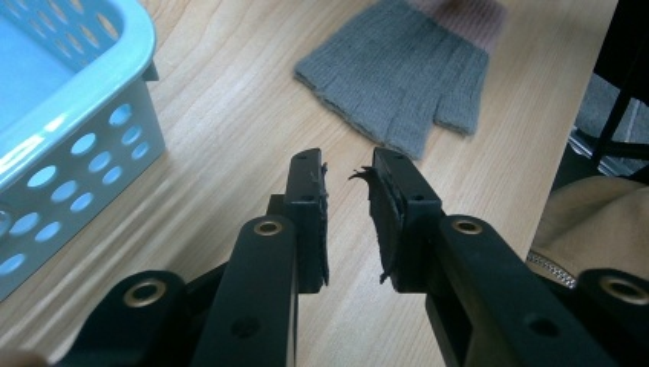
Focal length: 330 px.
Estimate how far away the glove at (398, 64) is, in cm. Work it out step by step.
Real size ≈ 11.2 cm
Opposite edges: (323, 45), (480, 86)
Size in the image = √((480 − 323)² + (86 − 45)²) = 162 px
Distance from the camera = focal length × real size ÷ size in the image = 330 × 11.2 ÷ 162 = 22.8 cm
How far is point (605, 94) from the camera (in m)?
1.166
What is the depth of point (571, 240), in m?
0.224
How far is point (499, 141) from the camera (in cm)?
22.5
